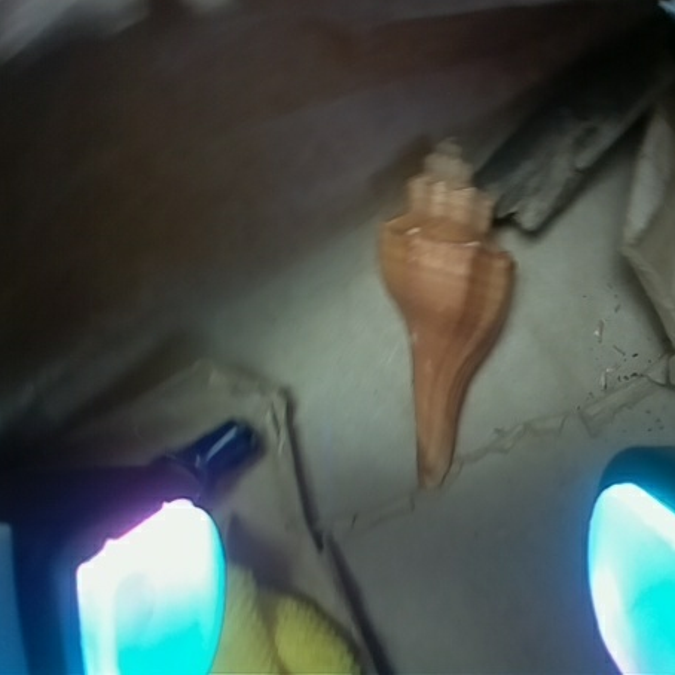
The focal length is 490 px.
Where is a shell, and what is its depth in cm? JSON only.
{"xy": [446, 296], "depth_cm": 10.9}
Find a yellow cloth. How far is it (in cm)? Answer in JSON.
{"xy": [277, 638], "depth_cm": 11.0}
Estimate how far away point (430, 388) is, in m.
0.117
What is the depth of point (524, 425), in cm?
12.0
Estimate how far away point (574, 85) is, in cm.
11.7
